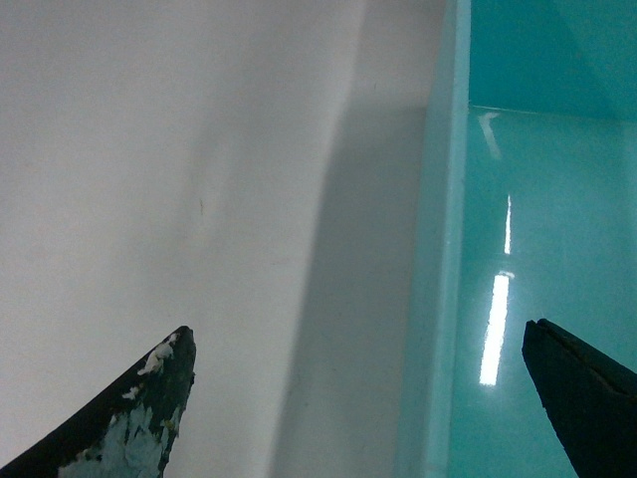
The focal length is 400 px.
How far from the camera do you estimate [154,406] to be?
0.08 m

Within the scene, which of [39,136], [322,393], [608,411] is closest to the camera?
[608,411]

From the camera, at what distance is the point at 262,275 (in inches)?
7.21

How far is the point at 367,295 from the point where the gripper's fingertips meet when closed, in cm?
7.9

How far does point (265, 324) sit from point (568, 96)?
183 millimetres

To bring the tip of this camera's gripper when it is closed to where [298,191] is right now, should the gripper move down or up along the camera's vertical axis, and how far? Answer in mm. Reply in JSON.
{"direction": "up", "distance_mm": 51}

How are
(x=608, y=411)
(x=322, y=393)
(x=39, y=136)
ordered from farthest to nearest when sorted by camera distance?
(x=39, y=136)
(x=322, y=393)
(x=608, y=411)

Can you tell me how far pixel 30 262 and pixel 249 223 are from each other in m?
0.10

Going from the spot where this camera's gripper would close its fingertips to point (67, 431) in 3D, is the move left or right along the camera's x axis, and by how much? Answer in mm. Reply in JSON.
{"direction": "left", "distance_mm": 51}

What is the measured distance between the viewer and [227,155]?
0.21 metres

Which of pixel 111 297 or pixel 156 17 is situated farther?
pixel 156 17

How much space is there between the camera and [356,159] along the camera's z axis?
205mm

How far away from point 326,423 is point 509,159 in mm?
151

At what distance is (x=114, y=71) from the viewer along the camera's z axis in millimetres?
233

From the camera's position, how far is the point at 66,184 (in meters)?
0.20

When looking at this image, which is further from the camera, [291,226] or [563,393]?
[291,226]

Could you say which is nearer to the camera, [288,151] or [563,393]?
[563,393]

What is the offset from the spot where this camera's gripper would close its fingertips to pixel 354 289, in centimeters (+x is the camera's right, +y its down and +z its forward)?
(0.4, -0.4, 8.0)

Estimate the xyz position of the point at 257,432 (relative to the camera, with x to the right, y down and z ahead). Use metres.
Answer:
(-0.028, 0.074, 0.159)

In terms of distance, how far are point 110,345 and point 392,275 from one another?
12.7 cm

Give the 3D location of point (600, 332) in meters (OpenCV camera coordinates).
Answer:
(0.117, 0.036, 0.169)

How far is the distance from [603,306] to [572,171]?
0.221ft

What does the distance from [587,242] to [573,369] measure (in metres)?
0.12

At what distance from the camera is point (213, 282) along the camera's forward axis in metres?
0.18

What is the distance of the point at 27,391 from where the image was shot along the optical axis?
0.542ft

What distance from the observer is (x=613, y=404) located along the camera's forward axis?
7.3 centimetres

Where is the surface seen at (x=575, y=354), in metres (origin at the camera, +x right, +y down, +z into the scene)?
(0.052, 0.022, 0.083)
